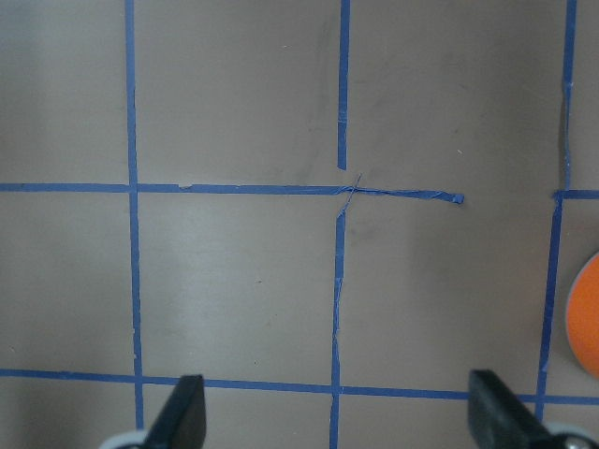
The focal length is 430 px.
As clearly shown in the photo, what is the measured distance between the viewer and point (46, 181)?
0.519m

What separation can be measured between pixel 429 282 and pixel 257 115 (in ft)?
0.898

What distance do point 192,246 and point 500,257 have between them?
355 millimetres

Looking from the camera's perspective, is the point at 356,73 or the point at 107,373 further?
the point at 107,373

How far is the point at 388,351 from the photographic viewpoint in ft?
1.679

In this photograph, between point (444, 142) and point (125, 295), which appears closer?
point (444, 142)

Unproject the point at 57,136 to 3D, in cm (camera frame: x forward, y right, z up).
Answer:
(51.2, -28.7, 10.6)

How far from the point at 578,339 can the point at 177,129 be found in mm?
504

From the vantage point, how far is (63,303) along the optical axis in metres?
0.535

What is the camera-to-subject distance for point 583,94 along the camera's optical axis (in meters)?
0.464

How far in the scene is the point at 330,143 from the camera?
19.31 inches

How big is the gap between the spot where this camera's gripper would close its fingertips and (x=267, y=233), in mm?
354

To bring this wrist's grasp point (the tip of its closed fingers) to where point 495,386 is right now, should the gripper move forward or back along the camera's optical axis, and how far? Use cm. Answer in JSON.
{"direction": "back", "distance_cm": 3.0}

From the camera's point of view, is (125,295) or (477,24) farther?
(125,295)

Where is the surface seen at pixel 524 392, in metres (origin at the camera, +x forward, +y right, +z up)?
(0.505, 0.261, -0.194)

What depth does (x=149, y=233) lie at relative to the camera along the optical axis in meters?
0.517

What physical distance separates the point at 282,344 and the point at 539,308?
29.9 centimetres

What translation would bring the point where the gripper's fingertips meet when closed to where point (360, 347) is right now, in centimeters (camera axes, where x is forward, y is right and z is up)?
(35.3, 5.9, -8.6)

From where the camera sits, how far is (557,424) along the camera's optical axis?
50.6 centimetres

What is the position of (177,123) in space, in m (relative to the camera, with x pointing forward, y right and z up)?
(0.500, -0.142, 0.119)

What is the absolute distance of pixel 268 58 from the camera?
48.5cm

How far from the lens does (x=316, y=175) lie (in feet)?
1.625

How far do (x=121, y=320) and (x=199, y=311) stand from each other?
3.92 inches

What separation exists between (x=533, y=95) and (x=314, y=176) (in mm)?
252

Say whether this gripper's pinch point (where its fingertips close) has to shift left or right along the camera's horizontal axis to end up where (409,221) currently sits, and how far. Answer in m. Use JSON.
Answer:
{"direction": "right", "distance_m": 0.111}
